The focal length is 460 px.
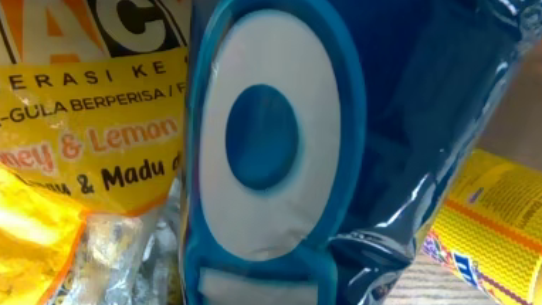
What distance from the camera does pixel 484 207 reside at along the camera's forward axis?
184mm

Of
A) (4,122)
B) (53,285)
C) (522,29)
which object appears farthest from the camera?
(53,285)

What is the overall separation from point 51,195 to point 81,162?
1.0 centimetres

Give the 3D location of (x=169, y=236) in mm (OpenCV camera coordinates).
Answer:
(-29, 24, 131)

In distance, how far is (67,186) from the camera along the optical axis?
93mm

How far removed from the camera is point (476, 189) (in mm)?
191

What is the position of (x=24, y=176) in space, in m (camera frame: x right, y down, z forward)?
(-0.049, 0.005, 0.092)

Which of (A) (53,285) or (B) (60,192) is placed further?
(A) (53,285)

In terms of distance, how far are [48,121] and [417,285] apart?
214 millimetres

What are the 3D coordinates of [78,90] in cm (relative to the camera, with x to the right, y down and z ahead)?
(-4.0, -1.3, 9.5)

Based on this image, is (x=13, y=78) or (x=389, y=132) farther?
(x=13, y=78)

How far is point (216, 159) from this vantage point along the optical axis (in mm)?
60

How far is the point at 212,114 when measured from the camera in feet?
0.197

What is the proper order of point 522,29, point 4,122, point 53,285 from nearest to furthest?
point 522,29, point 4,122, point 53,285

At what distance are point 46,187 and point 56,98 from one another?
0.060 ft

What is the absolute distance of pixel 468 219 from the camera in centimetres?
18.7

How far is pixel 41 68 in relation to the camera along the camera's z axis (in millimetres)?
93

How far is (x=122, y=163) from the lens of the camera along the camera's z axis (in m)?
0.097

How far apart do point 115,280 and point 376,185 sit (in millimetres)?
94

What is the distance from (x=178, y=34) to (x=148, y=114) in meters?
0.023

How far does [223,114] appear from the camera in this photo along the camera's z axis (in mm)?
59

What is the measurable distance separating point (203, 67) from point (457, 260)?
6.63 inches

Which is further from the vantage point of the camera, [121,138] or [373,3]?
[121,138]
